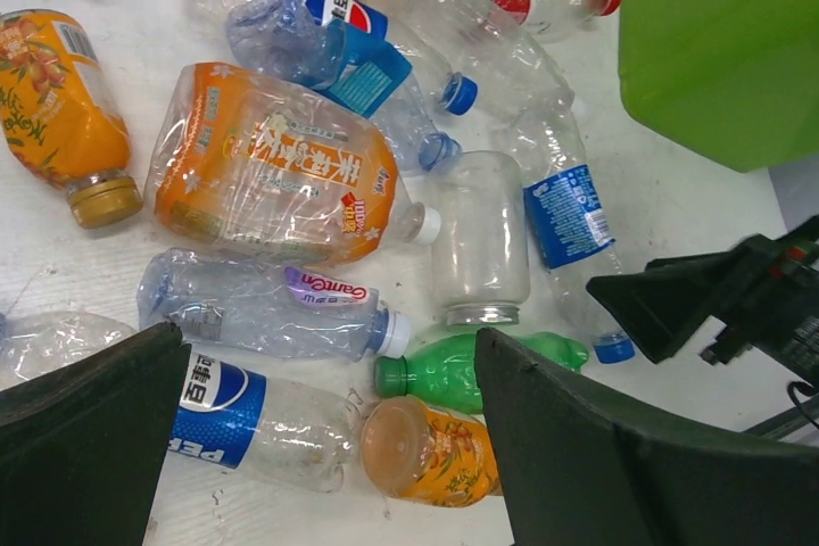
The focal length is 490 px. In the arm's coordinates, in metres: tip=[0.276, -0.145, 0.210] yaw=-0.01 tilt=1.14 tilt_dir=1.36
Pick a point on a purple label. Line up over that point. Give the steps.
Purple label: pixel (317, 290)
Spot straight below the gripper: (230, 360)
Gap right in the image ≈ 0.059 m
Gap up in the image ≈ 0.051 m
Image right, in the arm's axes = (cos(yaw), sin(yaw)) = (cos(-0.01), sin(-0.01)) = (1.000, -0.010)
Image up, in the arm's axes = (-sin(yaw), cos(yaw)) = (0.010, 1.000)
Move = gap right × image right + gap up × image up = 0.059 × (1.000, -0.010) + 0.051 × (0.010, 1.000) = (0.060, 0.050) m
Target = tip + move = (0.276, -0.145) + (0.060, 0.050) = (0.336, -0.095) m
Distance to move = √(0.060² + 0.050²) = 0.078 m
Lined up to begin with (within 0.02 m)? 0.078 ≥ 0.02, so no
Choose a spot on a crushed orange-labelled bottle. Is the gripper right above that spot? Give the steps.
Crushed orange-labelled bottle: pixel (33, 56)
Spot straight below the gripper: (230, 360)
Gap right in the image ≈ -0.120 m
Gap up in the image ≈ 0.157 m
Image right, in the arm's axes = (cos(yaw), sin(yaw)) = (cos(-0.01), sin(-0.01)) = (1.000, -0.010)
Image up, in the arm's axes = (-sin(yaw), cos(yaw)) = (0.010, 1.000)
Move = gap right × image right + gap up × image up = -0.120 × (1.000, -0.010) + 0.157 × (0.010, 1.000) = (-0.118, 0.158) m
Target = tip + move = (0.276, -0.145) + (-0.118, 0.158) = (0.158, 0.013) m
Distance to move = √((-0.118)² + 0.158²) = 0.197 m
Lined up (within 0.02 m)? 0.197 ≥ 0.02, so no
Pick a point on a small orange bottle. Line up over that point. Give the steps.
Small orange bottle: pixel (425, 444)
Spot straight below the gripper: (230, 360)
Gap right in the image ≈ 0.112 m
Gap up in the image ≈ -0.048 m
Image right, in the arm's axes = (cos(yaw), sin(yaw)) = (cos(-0.01), sin(-0.01)) = (1.000, -0.010)
Image up, in the arm's axes = (-sin(yaw), cos(yaw)) = (0.010, 1.000)
Move = gap right × image right + gap up × image up = 0.112 × (1.000, -0.010) + (-0.048) × (0.010, 1.000) = (0.112, -0.049) m
Target = tip + move = (0.276, -0.145) + (0.112, -0.049) = (0.388, -0.194) m
Distance to move = √(0.112² + (-0.049)²) = 0.122 m
Lined up to begin with (within 0.02 m)? 0.122 ≥ 0.02, so no
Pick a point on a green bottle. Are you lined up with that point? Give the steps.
Green bottle: pixel (432, 375)
Spot straight below the gripper: (230, 360)
Gap right in the image ≈ 0.142 m
Gap up in the image ≈ -0.007 m
Image right, in the arm's axes = (cos(yaw), sin(yaw)) = (cos(-0.01), sin(-0.01)) = (1.000, -0.010)
Image up, in the arm's axes = (-sin(yaw), cos(yaw)) = (0.010, 1.000)
Move = gap right × image right + gap up × image up = 0.142 × (1.000, -0.010) + (-0.007) × (0.010, 1.000) = (0.142, -0.008) m
Target = tip + move = (0.276, -0.145) + (0.142, -0.008) = (0.418, -0.153) m
Distance to move = √(0.142² + (-0.008)²) = 0.142 m
Lined up (within 0.02 m)? 0.142 ≥ 0.02, so no
